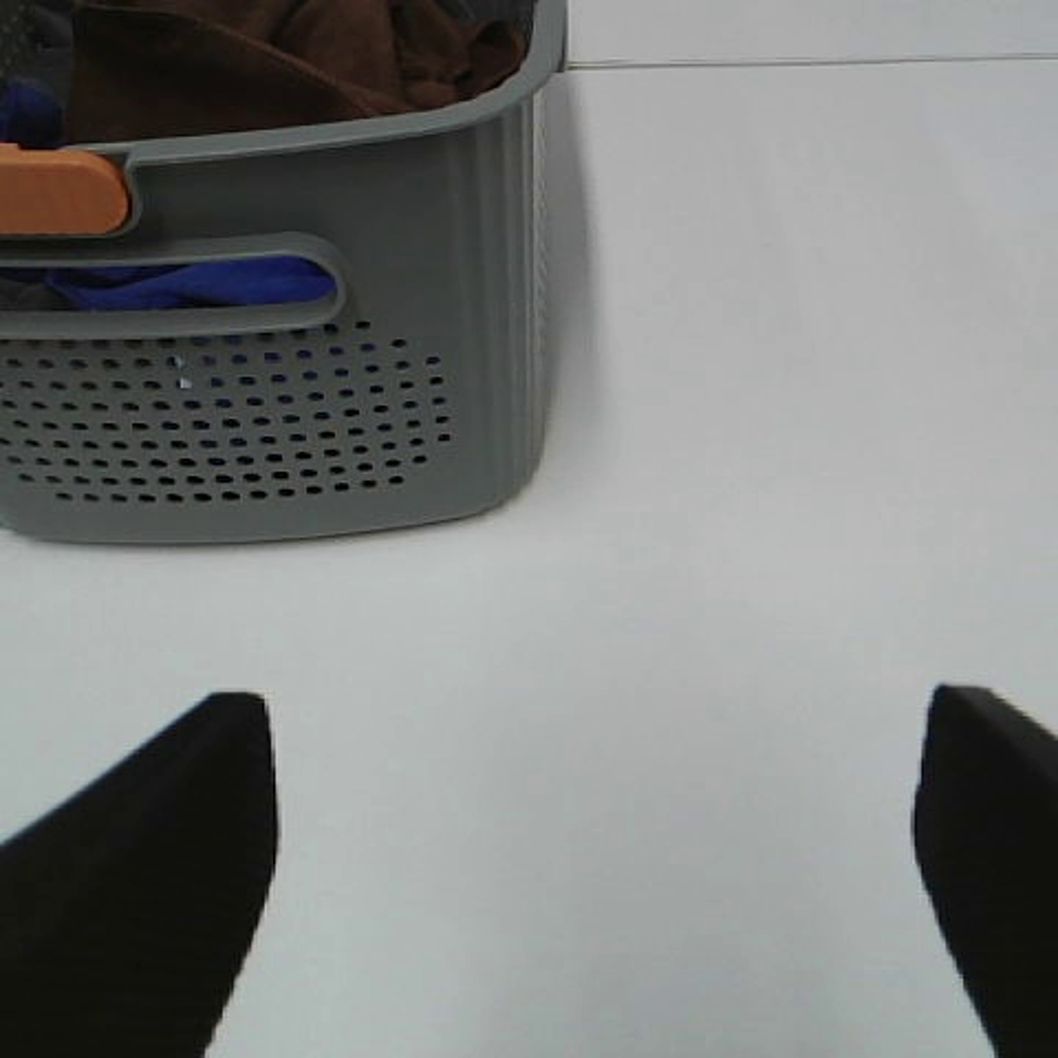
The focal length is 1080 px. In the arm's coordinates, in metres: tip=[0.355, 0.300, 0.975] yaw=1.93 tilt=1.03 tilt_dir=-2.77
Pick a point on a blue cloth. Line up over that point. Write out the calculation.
Blue cloth: pixel (184, 285)
Spot straight below the gripper: below the picture
Offset right in the picture ≈ -0.123 m
Offset up in the picture ≈ 0.201 m
Picture right, in the arm's axes = (cos(yaw), sin(yaw)) = (cos(1.93), sin(1.93)) = (-0.352, 0.936)
Picture up, in the arm's axes = (-sin(yaw), cos(yaw)) = (-0.936, -0.352)
Move = offset right × picture right + offset up × picture up = -0.123 × (-0.352, 0.936) + 0.201 × (-0.936, -0.352) = (-0.145, -0.186) m
New position = tip + move = (0.355, 0.300) + (-0.145, -0.186) = (0.210, 0.114) m
Length of the move = √((-0.145)² + (-0.186)²) = 0.236 m
Lined up before moving (within 0.02 m)? 0.236 ≥ 0.02, so no
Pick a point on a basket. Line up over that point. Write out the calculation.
Basket: pixel (250, 422)
Spot straight below the gripper: below the picture
Offset right in the picture ≈ -0.119 m
Offset up in the picture ≈ 0.201 m
Picture right, in the arm's axes = (cos(yaw), sin(yaw)) = (cos(1.93), sin(1.93)) = (-0.352, 0.936)
Picture up, in the arm's axes = (-sin(yaw), cos(yaw)) = (-0.936, -0.352)
Move = offset right × picture right + offset up × picture up = -0.119 × (-0.352, 0.936) + 0.201 × (-0.936, -0.352) = (-0.146, -0.182) m
New position = tip + move = (0.355, 0.300) + (-0.146, -0.182) = (0.209, 0.118) m
Length of the move = √((-0.146)² + (-0.182)²) = 0.233 m
Lined up before moving (within 0.02 m)? 0.233 ≥ 0.02, so no
